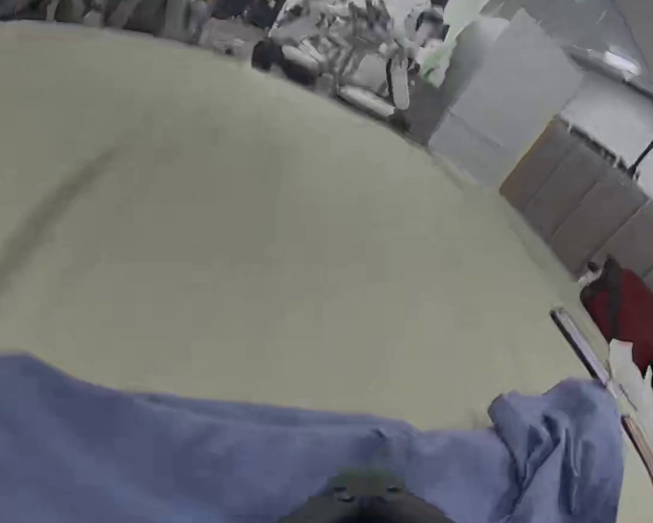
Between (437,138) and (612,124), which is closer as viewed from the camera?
(437,138)

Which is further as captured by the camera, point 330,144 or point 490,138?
point 490,138

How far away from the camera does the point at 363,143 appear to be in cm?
63.6

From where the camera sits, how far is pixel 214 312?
0.186 metres

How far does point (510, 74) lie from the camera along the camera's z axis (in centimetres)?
249.6

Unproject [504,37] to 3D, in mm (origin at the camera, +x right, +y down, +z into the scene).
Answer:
(1395, -1965, 2296)

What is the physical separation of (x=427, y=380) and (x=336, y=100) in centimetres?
281.5

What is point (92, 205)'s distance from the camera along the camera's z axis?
20.1cm

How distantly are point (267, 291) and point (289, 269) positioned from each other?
0.033 meters

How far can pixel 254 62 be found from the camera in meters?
3.021

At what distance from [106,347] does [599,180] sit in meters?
1.172

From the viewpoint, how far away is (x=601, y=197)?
2.611 ft

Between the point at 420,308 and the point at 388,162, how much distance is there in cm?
40.1

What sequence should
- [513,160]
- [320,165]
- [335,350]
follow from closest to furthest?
1. [335,350]
2. [320,165]
3. [513,160]

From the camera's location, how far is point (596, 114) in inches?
203.34

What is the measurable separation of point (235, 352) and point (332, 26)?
12.318 feet

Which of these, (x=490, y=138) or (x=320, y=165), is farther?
(x=490, y=138)

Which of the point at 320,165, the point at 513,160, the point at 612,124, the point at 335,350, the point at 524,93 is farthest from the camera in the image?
the point at 612,124

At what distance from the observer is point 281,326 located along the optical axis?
7.90 inches

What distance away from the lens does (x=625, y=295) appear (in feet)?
1.950

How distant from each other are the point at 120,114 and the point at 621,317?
3.164 ft

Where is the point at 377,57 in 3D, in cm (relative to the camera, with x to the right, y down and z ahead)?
(43.3, -200.9, 301.4)

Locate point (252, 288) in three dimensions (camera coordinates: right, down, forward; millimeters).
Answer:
(-46, 16, 213)
